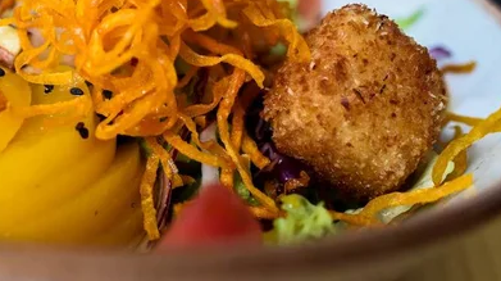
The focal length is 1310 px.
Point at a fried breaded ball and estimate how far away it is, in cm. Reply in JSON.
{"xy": [358, 103], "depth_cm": 26.4}
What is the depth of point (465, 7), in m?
0.32
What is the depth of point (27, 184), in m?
0.24
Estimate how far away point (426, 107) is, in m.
0.27
